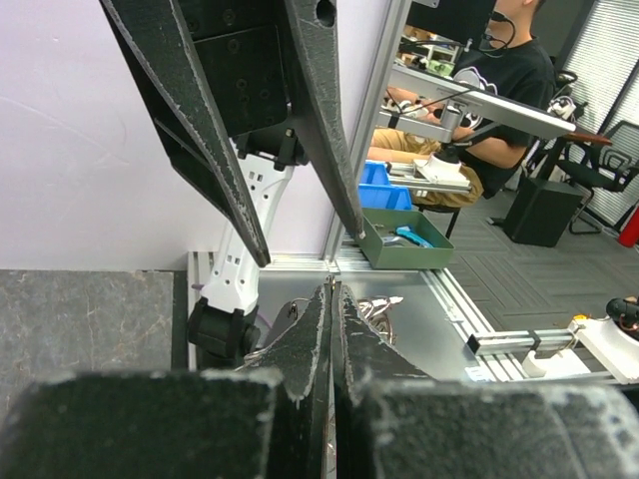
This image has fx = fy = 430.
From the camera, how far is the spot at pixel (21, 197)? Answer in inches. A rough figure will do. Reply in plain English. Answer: Roughly 28 inches from the viewpoint.
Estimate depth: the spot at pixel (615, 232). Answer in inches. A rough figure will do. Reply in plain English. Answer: Depth: 147 inches.
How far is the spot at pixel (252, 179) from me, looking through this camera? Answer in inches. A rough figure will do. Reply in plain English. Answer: That's 20 inches.
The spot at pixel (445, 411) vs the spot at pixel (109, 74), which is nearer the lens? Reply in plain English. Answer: Going with the spot at pixel (445, 411).
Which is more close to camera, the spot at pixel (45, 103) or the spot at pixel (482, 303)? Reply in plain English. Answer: I'd say the spot at pixel (45, 103).
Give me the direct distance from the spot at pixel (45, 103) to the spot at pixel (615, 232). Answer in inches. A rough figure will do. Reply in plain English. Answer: I'd say 171 inches.
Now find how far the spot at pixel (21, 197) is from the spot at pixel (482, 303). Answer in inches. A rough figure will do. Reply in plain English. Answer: ~85 inches
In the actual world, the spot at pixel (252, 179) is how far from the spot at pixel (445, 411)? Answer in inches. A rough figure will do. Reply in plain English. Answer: Close to 19 inches.
